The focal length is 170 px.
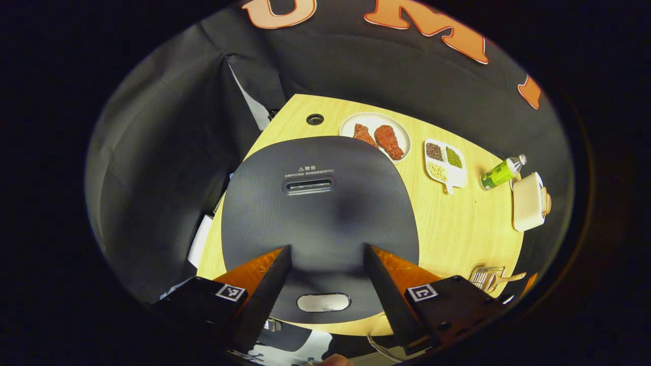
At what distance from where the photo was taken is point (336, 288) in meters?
0.131

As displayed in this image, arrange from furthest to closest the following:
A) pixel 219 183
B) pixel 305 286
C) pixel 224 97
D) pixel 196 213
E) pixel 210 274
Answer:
pixel 219 183
pixel 196 213
pixel 224 97
pixel 210 274
pixel 305 286

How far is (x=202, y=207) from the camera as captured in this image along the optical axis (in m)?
0.720

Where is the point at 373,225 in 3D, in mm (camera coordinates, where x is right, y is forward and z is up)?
(48, 157, -48)

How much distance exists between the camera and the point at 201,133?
21.79 inches

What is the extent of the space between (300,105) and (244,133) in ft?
1.903

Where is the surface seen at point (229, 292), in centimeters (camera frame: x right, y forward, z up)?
(-5.6, 6.1, -7.1)

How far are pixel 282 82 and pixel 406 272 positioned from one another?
910 mm

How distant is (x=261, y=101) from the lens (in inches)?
31.28

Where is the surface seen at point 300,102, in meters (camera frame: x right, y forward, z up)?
(-0.097, 0.530, 0.343)

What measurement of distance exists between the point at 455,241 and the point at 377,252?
0.331 meters

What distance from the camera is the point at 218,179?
0.813m

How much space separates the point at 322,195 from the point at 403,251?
0.365 feet

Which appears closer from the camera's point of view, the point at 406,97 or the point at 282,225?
the point at 282,225

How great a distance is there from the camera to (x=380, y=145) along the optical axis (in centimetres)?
43.0

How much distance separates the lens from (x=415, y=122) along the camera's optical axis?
473mm

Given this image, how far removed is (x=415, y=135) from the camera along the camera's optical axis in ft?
1.444

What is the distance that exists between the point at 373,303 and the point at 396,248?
74mm

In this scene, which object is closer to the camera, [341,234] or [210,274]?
[341,234]

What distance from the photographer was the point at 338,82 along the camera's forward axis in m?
0.506

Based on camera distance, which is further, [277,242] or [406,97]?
[406,97]

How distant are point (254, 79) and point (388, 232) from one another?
3.071ft

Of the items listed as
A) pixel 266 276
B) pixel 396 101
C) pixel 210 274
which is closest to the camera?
pixel 266 276
